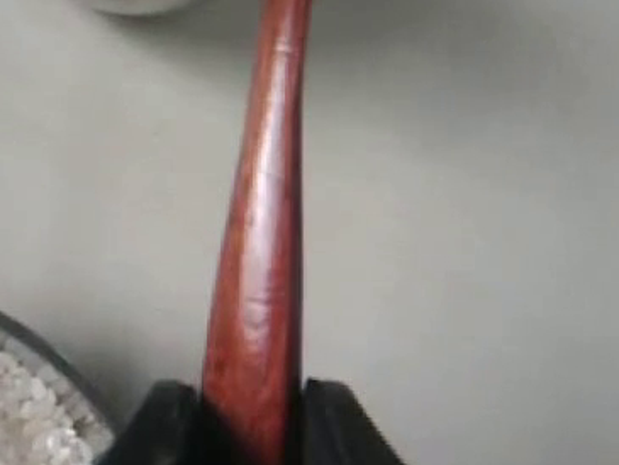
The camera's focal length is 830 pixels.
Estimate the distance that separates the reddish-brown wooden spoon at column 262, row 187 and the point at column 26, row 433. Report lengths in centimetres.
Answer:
As the crow flies, the reddish-brown wooden spoon at column 262, row 187 to the point at column 26, row 433 is 9.8 centimetres.
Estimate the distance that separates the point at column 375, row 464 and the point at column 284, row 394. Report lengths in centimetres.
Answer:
As the crow flies, the point at column 375, row 464 to the point at column 284, row 394 is 1.4 centimetres.
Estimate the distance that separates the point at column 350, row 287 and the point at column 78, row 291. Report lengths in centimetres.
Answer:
As the crow flies, the point at column 350, row 287 to the point at column 78, row 291 is 7.6 centimetres.
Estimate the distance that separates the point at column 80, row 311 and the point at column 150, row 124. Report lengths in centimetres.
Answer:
As the crow flies, the point at column 80, row 311 to the point at column 150, row 124 is 5.3 centimetres.
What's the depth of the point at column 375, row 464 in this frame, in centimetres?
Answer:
Measured from the camera, the point at column 375, row 464 is 9.3 centimetres away.
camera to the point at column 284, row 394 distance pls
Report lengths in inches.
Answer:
The point at column 284, row 394 lies at roughly 4.0 inches from the camera.
